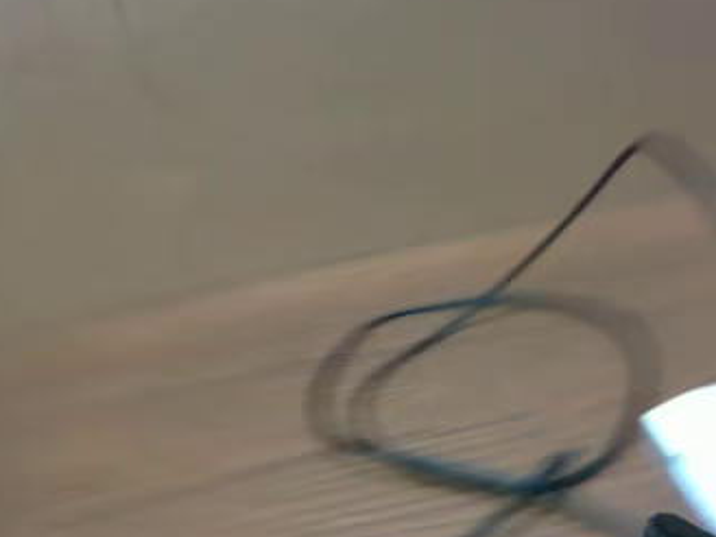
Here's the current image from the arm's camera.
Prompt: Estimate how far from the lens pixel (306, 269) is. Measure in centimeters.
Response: 63.6 cm.

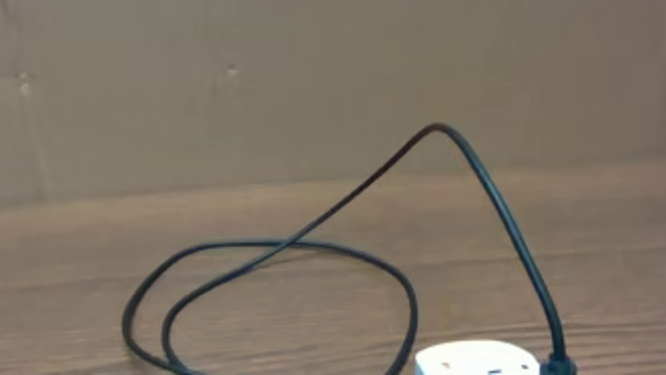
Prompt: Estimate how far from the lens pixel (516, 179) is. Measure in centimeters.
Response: 63.4 cm.

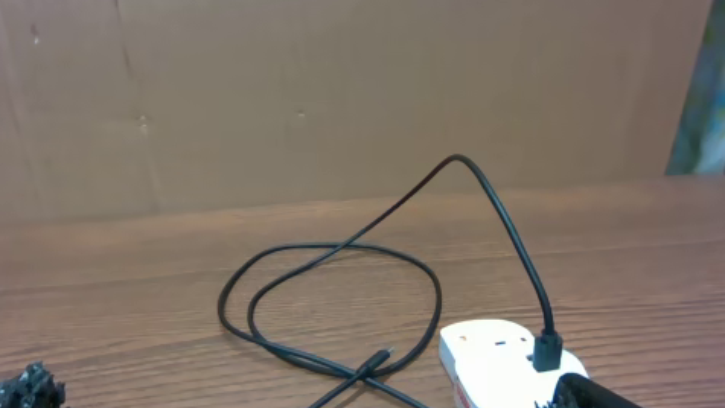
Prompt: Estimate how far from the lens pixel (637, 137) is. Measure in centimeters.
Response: 66.1 cm.

